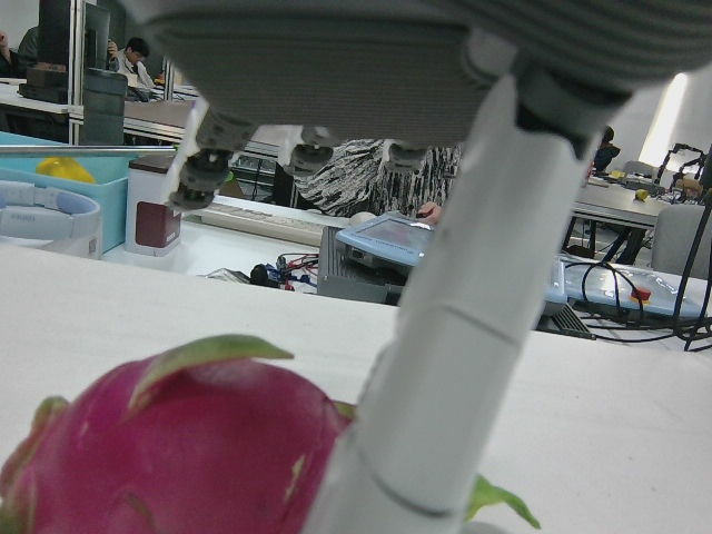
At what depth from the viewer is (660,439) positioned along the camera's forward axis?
1.212 ft

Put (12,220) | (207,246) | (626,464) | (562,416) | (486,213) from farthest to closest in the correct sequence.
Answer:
(207,246) > (12,220) > (562,416) > (626,464) > (486,213)

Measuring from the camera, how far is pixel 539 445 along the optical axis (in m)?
0.335

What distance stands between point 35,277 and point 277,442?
386 mm

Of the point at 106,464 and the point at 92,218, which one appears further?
the point at 92,218

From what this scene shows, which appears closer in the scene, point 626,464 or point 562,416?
point 626,464

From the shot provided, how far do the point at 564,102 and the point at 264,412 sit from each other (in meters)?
0.108

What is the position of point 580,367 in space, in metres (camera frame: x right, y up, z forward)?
(0.198, -0.092, 0.457)

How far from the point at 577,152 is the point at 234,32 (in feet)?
0.177

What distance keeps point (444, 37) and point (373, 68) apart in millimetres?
13

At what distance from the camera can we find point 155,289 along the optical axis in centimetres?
44.8

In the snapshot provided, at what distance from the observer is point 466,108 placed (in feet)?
0.311

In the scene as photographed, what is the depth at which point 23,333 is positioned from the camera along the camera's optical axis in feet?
1.141

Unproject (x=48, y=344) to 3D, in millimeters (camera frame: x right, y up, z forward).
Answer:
(-205, -53, 340)

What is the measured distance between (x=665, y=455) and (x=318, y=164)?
320mm

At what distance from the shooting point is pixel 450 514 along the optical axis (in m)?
0.063

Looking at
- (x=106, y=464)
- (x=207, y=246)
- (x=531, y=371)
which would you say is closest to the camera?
(x=106, y=464)

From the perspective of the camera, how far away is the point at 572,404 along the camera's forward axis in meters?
0.394

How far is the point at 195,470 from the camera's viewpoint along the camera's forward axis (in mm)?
132

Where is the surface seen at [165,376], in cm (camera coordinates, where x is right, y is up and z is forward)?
(-5.4, -3.1, 14.4)

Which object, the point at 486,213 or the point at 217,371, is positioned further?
the point at 217,371

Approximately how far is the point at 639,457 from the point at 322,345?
0.235 m

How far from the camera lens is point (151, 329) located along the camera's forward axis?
384 mm
